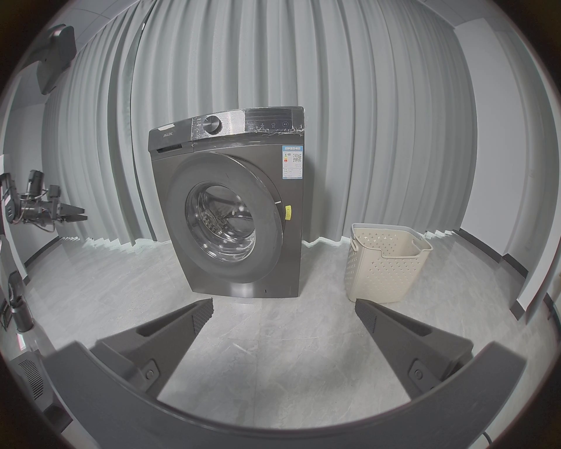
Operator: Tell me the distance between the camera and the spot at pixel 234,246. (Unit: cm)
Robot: 63.3
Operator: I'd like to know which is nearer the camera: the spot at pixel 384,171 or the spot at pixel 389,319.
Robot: spot at pixel 389,319
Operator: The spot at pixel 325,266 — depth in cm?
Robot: 99.7
